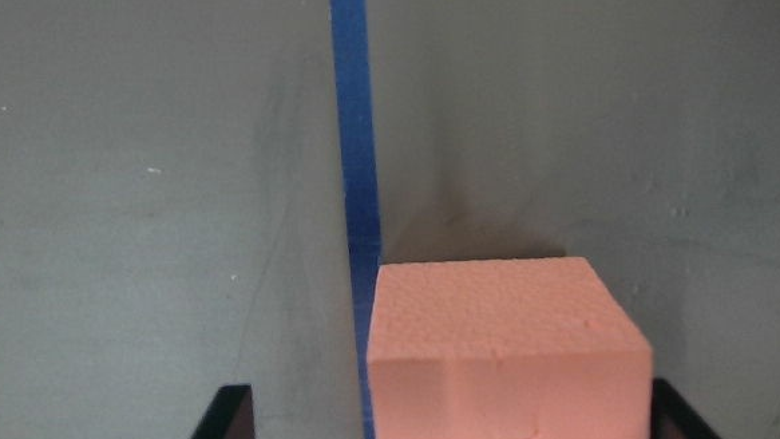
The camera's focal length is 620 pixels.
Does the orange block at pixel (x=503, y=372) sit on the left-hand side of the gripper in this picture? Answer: no
